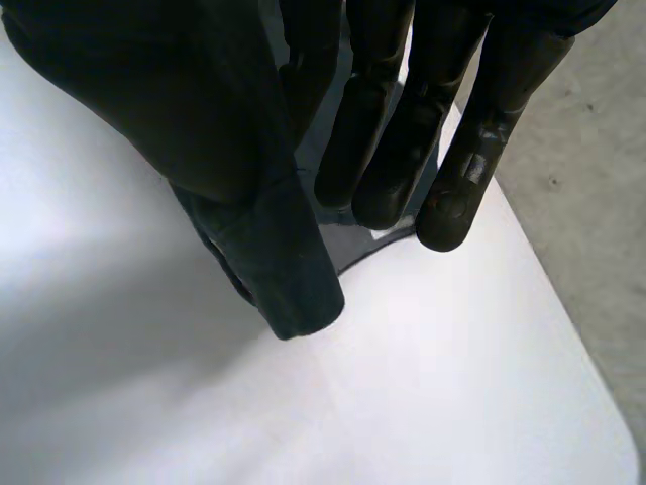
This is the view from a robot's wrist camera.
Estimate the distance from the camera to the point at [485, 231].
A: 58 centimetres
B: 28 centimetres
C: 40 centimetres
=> A
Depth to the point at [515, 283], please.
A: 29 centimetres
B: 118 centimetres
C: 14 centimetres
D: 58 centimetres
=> D
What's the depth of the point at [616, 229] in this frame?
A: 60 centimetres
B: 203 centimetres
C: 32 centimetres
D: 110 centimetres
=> A
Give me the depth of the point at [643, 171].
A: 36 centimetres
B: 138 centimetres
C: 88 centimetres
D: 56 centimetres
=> D
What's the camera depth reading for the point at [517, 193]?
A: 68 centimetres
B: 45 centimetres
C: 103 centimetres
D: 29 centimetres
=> A
